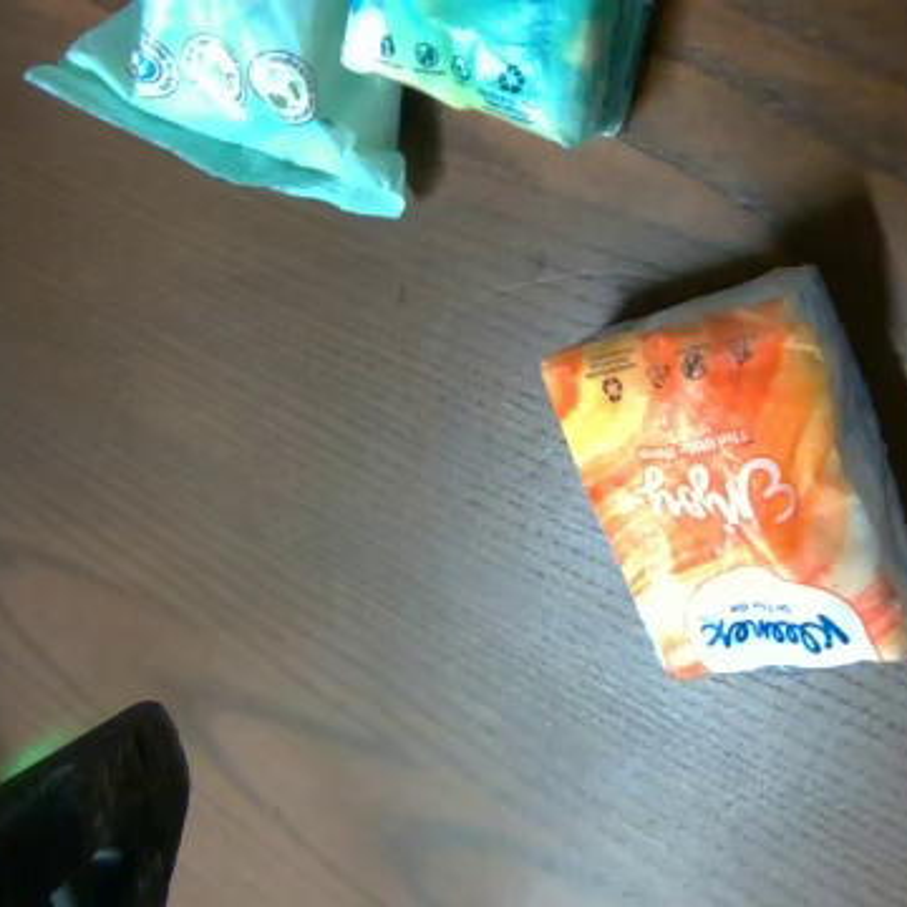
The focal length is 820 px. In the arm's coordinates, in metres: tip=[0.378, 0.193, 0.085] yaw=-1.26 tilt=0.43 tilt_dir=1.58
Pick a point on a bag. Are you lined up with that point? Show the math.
Bag: pixel (719, 427)
Where the gripper would land: (717, 543)
Gap right in the image ≈ 0.000 m
Gap up in the image ≈ 0.023 m
Image right, in the arm's axes = (cos(yaw), sin(yaw)) = (cos(-1.26), sin(-1.26)) = (0.306, -0.952)
Image up, in the arm's axes = (-sin(yaw), cos(yaw)) = (0.952, 0.306)
Move = gap right × image right + gap up × image up = 0.000 × (0.306, -0.952) + 0.023 × (0.952, 0.306) = (0.022, 0.007) m
New position = tip + move = (0.378, 0.193) + (0.022, 0.007) = (0.400, 0.200) m
Distance to move = √(0.022² + 0.007²) = 0.023 m
Lined up (within 0.02 m)? 0.023 ≥ 0.02, so no
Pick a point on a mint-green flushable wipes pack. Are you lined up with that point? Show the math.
Mint-green flushable wipes pack: pixel (210, 74)
Where the gripper would land: (717, 543)
Gap right in the image ≈ -0.104 m
Gap up in the image ≈ 0.085 m
Image right, in the arm's axes = (cos(yaw), sin(yaw)) = (cos(-1.26), sin(-1.26)) = (0.306, -0.952)
Image up, in the arm's axes = (-sin(yaw), cos(yaw)) = (0.952, 0.306)
Move = gap right × image right + gap up × image up = -0.104 × (0.306, -0.952) + 0.085 × (0.952, 0.306) = (0.049, 0.125) m
New position = tip + move = (0.378, 0.193) + (0.049, 0.125) = (0.427, 0.318) m
Distance to move = √(0.049² + 0.125²) = 0.134 m
Lined up (within 0.02 m)? 0.134 ≥ 0.02, so no
